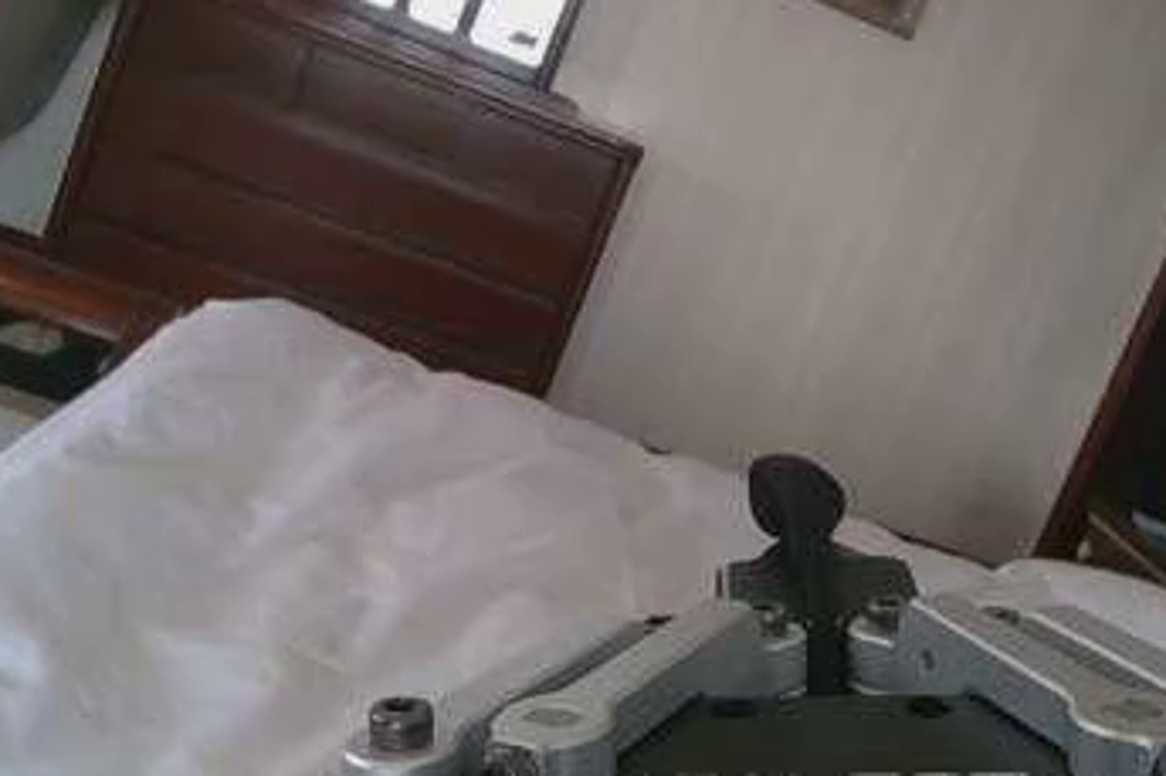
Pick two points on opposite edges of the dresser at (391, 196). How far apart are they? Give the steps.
Real size ≈ 113.5 cm
Opposite edges: (93, 100), (593, 262)
Size in the image = √((593 - 93)² + (262 - 100)²) = 526 px
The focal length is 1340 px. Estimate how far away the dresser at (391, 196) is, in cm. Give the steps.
Depth = focal length · real size / size in the image = 1340 · 113.5 / 526 = 289.1 cm
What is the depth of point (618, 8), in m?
3.473
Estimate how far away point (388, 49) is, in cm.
296.2
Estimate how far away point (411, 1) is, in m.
3.357
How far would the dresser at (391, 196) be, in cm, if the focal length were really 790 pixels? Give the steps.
Depth = focal length · real size / size in the image = 790 · 113.5 / 526 = 170.5 cm
